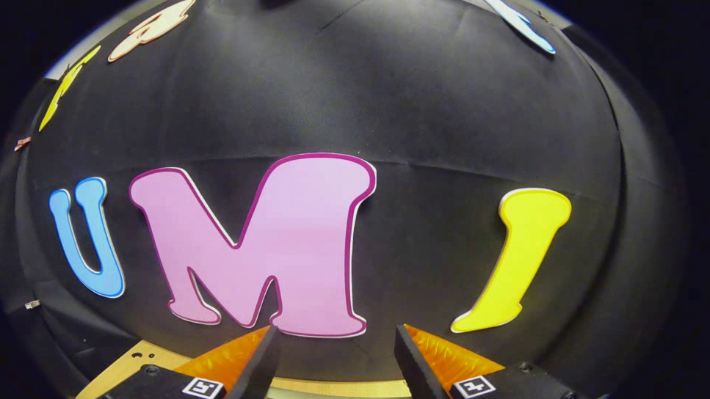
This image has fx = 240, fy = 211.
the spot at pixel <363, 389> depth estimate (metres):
0.366
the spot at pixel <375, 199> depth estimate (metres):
0.253
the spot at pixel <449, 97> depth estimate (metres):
0.232
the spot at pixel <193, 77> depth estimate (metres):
0.216
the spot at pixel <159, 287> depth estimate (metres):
0.277
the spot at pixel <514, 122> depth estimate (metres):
0.236
